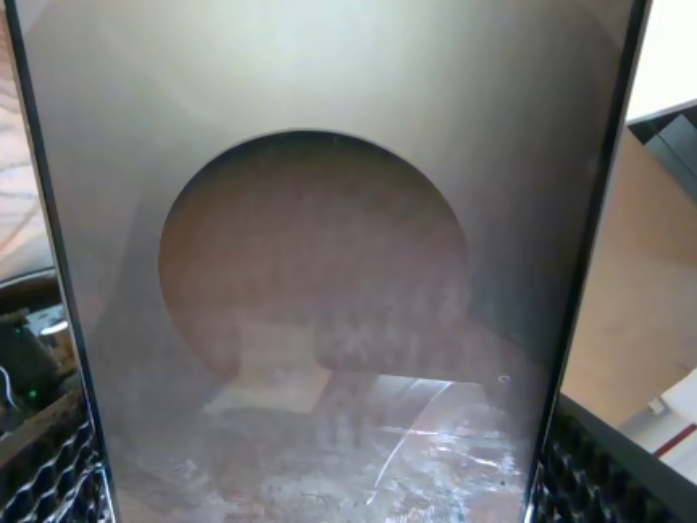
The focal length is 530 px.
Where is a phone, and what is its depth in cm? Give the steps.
Pixel: (325, 110)
Endpoints: (50, 231), (594, 231)
Span in the image = 594 - 50 = 544 px
Actual span: about 7.9 cm
Distance = focal length * actual span / span in the image = 530 * 7.9 / 544 = 7.7 cm
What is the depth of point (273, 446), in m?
0.092
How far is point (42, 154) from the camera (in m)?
0.074
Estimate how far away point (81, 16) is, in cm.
6.6
